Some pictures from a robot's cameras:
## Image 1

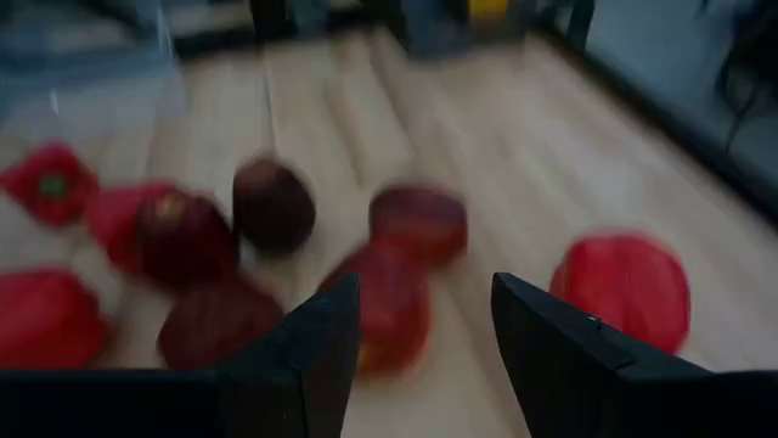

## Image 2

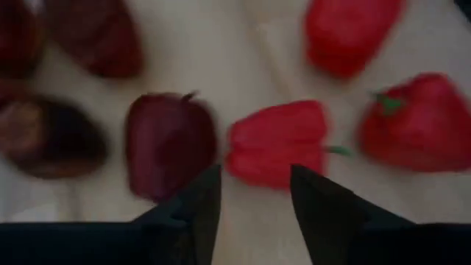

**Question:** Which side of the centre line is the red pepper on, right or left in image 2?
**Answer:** Right.

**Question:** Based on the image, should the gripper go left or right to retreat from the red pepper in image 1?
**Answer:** Right.

